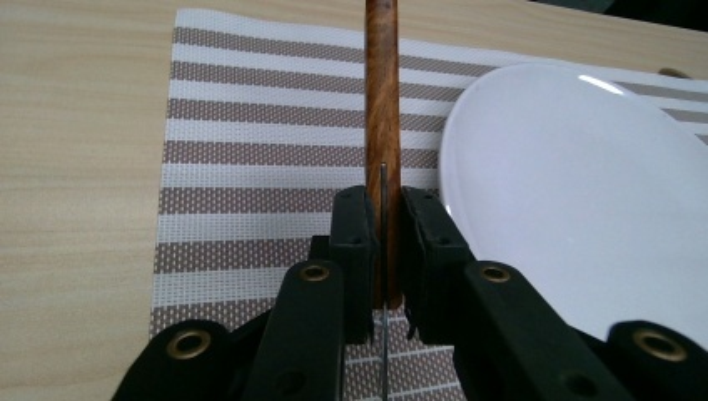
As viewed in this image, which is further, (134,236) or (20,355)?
(134,236)

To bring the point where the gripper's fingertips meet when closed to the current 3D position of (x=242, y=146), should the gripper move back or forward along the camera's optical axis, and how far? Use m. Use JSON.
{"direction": "forward", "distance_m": 0.044}

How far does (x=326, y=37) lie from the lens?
204 mm

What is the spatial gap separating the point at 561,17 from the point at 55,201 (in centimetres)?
34.9

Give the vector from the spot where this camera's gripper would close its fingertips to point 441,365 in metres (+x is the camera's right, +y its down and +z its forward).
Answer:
(0.023, 0.054, 0.022)

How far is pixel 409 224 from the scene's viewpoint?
91 mm

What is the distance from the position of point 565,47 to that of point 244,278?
278mm

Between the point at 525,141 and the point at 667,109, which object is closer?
the point at 525,141

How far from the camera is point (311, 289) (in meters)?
0.07

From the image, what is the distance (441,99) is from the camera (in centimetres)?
20.4

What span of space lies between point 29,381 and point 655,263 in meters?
0.26

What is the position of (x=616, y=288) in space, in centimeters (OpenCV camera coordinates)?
(12.3, 4.1, 16.8)

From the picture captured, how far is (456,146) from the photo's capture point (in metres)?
0.17

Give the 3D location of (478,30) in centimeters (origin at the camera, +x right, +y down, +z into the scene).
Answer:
(8.5, -11.7, 24.8)

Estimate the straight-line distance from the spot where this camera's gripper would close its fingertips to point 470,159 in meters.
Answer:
0.08

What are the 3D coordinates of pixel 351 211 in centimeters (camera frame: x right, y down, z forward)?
(-0.1, 0.3, 9.0)

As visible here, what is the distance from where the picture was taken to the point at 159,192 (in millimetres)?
139

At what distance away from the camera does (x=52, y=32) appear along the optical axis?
0.523 ft

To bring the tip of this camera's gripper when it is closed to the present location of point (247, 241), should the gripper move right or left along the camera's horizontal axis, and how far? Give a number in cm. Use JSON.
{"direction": "left", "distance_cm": 5.0}

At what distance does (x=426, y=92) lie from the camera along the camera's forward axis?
0.669 ft

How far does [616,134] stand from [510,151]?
83 millimetres

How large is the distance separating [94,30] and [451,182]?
0.18 metres

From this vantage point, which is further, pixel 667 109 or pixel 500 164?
pixel 667 109

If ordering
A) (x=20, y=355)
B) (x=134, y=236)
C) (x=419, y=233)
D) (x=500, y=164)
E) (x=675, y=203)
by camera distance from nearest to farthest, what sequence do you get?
(x=419, y=233)
(x=20, y=355)
(x=134, y=236)
(x=500, y=164)
(x=675, y=203)

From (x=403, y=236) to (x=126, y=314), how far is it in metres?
0.09

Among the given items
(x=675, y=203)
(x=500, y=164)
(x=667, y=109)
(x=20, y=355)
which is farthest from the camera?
(x=667, y=109)

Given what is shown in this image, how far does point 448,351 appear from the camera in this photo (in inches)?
5.42
